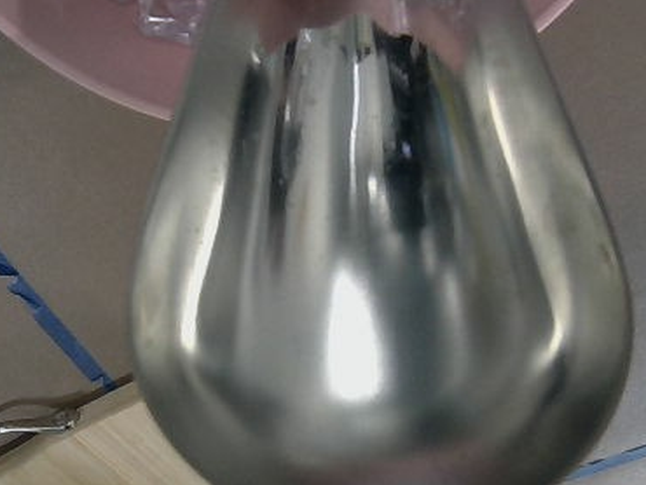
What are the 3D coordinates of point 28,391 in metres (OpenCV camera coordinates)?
(-0.152, 0.077, 0.412)

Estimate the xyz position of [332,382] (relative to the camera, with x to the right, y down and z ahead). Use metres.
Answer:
(0.001, 0.020, 0.116)

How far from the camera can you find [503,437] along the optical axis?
12.1 cm

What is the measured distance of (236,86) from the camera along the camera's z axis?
0.475ft

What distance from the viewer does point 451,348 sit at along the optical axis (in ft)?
0.393

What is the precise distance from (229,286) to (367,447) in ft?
0.112

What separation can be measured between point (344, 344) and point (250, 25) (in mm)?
65

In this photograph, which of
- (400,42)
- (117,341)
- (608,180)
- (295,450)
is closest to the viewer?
(295,450)

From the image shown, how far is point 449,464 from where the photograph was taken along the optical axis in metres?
0.117

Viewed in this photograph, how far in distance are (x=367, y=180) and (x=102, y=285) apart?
0.891 ft

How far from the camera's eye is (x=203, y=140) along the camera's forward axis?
143mm

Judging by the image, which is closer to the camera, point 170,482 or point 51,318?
point 51,318

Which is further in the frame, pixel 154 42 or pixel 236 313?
pixel 154 42

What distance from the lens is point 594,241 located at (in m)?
0.138

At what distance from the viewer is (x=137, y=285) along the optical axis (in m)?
0.140

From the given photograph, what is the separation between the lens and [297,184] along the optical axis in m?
0.135

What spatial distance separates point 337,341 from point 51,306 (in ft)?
0.969

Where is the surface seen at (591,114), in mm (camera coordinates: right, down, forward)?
(114, -54, 347)

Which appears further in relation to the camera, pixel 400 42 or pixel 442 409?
pixel 400 42

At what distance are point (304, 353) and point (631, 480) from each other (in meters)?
0.434

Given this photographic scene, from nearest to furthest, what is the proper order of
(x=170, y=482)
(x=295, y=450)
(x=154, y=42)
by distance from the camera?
(x=295, y=450)
(x=154, y=42)
(x=170, y=482)

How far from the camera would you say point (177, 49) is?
9.68 inches

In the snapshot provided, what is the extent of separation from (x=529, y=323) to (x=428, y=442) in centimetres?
2.5
